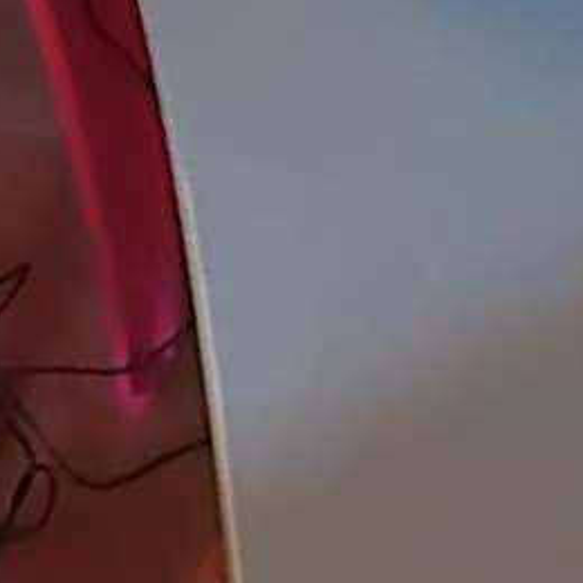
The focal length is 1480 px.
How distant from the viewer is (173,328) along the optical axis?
105.3cm

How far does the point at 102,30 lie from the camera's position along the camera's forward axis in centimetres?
88.5

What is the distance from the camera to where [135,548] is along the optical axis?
1.108m

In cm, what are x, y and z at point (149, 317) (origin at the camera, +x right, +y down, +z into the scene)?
(-9.8, 1.7, 104.7)

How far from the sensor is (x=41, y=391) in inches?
42.63

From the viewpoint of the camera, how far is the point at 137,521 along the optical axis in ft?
3.621

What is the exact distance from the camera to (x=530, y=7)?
44.8cm

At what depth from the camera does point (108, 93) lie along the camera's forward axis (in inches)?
36.28

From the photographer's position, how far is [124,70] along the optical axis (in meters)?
0.903

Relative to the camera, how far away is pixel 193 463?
1.099 m

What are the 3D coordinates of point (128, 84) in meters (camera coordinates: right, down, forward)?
(-0.100, -0.128, 0.913)

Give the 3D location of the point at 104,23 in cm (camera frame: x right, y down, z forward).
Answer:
(-11.1, -15.9, 88.0)
